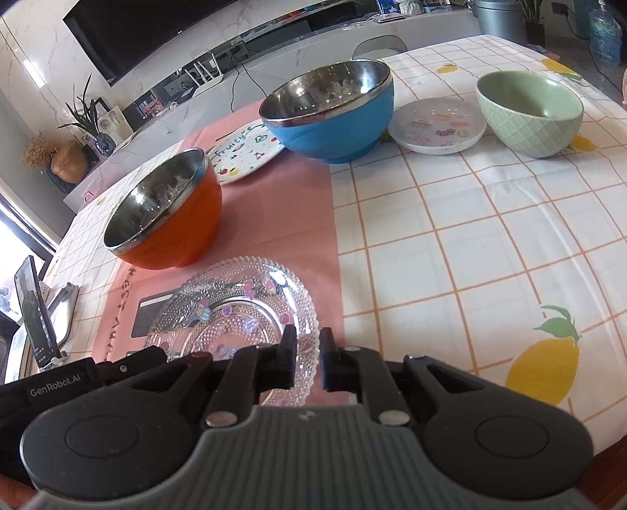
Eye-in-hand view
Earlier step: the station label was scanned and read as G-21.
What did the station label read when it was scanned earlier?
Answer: G-21
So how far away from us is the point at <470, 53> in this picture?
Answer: 32.5 centimetres.
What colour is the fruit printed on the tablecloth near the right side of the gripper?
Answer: Yellow
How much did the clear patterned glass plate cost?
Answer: The photo can't tell us that.
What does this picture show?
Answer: A black gripper is held over a table with a grid-patterned cloth and a pink strip, on which several bowls and plates are set out, with a wall-mounted screen and plants in the background.
